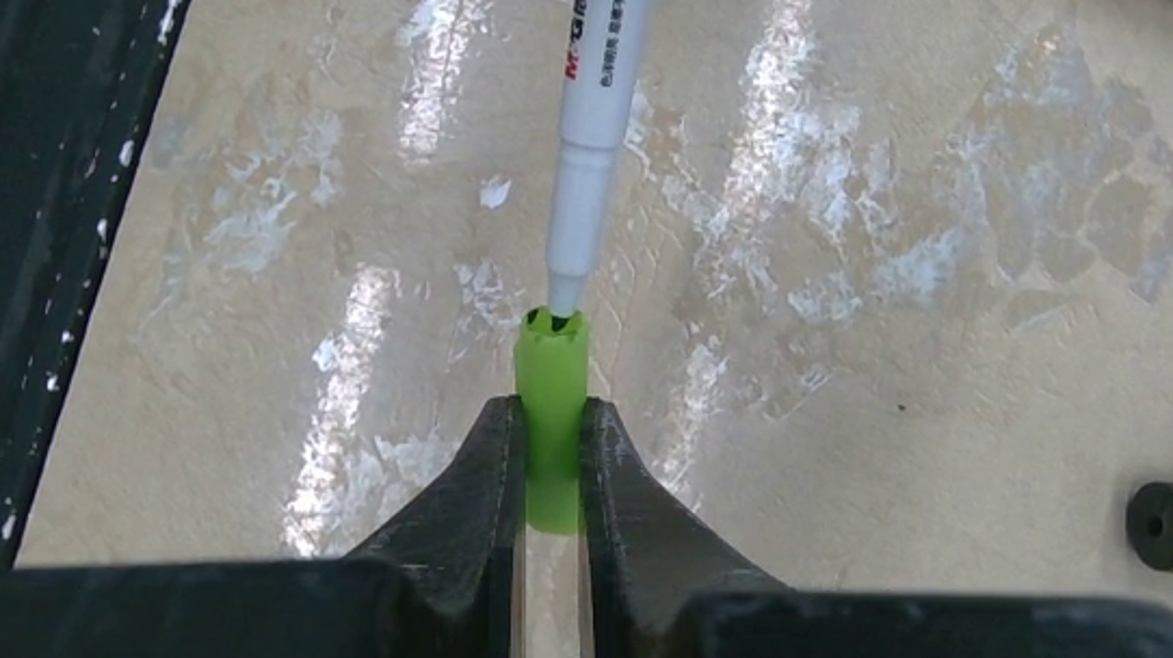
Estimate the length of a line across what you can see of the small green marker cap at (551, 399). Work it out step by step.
Actual size ≈ 3.7 cm
Endpoints: (551, 314), (551, 531)
Apparent size = 531 - 314 = 217 px
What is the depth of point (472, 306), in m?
0.255
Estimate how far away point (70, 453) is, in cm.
24.9
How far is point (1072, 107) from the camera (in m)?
0.263
